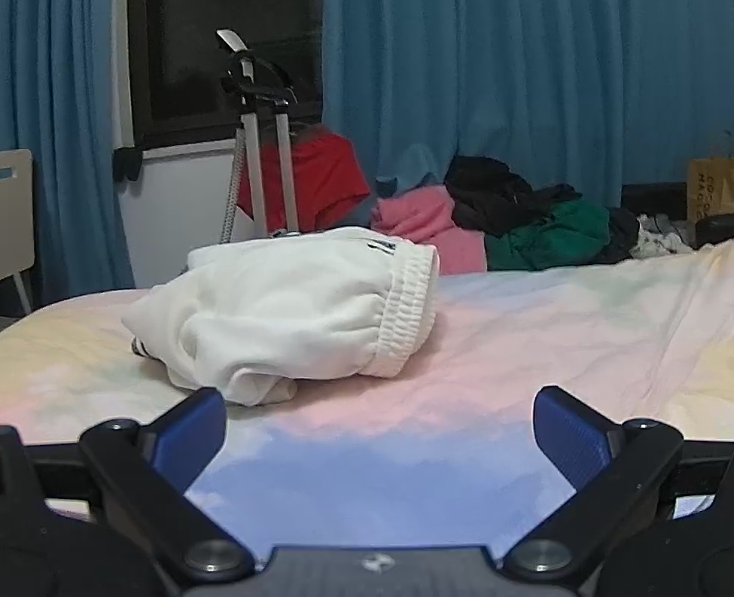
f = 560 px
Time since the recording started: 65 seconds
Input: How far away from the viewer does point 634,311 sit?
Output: Around 0.63 m.
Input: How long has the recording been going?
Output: 65 seconds
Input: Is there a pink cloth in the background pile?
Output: Yes, there is.
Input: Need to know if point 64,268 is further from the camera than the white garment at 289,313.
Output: Yes
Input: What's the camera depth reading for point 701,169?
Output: 1.50 m, roughly.
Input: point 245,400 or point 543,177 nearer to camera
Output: Should be point 245,400.
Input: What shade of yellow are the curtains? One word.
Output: Blue
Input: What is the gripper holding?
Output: Nothing, it's empty.
